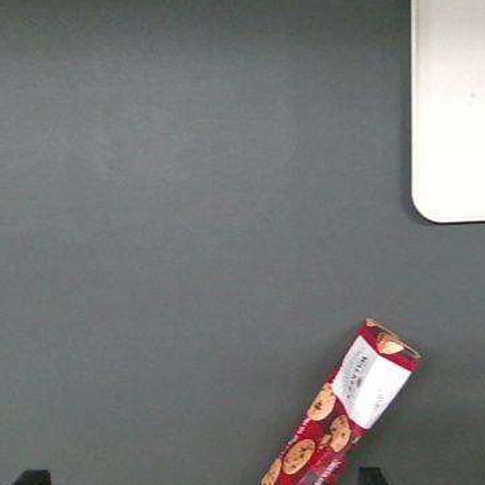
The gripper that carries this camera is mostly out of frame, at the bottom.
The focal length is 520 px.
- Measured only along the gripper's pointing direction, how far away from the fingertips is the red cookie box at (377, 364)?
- The red cookie box at (377, 364): 13.9 inches.
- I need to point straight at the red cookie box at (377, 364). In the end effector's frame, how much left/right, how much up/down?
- It's 6.0 inches to the right and 2.7 inches down in the gripper's frame.
